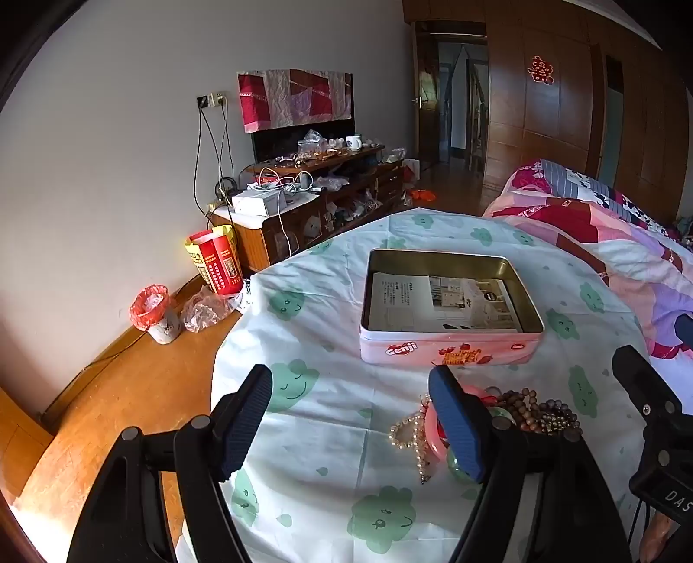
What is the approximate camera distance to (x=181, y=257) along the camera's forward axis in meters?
1.210

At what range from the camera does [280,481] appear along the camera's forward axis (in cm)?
16.3

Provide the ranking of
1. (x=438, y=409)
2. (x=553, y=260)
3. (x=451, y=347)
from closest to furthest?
(x=438, y=409) → (x=451, y=347) → (x=553, y=260)

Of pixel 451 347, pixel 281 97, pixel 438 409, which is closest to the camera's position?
pixel 438 409

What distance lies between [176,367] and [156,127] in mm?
1126

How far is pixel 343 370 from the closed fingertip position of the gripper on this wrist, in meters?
0.126

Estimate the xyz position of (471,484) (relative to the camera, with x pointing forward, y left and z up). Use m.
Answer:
(0.154, -0.095, -0.146)

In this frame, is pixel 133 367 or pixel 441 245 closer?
pixel 441 245

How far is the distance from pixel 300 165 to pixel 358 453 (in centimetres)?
135.1

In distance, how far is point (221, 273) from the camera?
120.5 cm

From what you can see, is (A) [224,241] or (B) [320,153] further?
(B) [320,153]

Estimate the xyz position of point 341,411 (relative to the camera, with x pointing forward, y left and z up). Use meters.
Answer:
(0.215, 0.006, -0.097)

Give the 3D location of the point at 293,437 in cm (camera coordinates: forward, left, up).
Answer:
(19.5, 4.6, -11.4)

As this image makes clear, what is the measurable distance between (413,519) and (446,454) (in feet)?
0.190

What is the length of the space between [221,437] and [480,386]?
0.241m

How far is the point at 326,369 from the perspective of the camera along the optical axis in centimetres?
24.8

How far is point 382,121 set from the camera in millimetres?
2087

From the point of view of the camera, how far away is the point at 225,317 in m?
1.169

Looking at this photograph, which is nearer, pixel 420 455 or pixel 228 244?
pixel 420 455

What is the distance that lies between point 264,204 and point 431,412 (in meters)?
1.024

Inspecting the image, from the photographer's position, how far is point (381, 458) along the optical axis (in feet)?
0.593

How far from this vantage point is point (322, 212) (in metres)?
1.401

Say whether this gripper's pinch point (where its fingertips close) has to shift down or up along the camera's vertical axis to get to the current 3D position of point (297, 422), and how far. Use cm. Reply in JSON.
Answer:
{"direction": "down", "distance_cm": 7.0}

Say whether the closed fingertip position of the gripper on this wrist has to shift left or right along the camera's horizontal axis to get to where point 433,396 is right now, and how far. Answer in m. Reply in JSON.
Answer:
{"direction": "right", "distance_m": 0.036}

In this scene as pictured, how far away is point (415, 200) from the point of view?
2201mm

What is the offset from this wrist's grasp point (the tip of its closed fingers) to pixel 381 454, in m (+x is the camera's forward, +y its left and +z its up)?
(0.053, -0.025, -0.088)

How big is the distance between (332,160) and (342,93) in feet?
2.330
